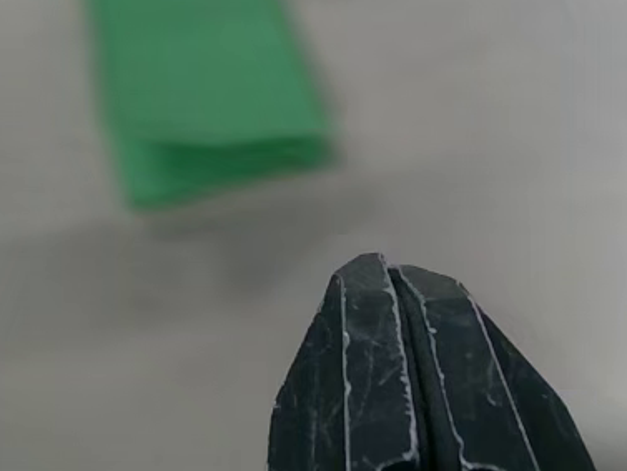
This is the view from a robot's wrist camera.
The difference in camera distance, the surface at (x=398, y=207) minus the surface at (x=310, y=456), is 2 inches.
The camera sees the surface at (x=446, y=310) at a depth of 3 inches.
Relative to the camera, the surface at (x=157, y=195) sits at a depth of 5 inches.
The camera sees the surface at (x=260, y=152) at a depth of 5 inches.
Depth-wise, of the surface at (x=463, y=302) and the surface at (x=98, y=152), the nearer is the surface at (x=463, y=302).
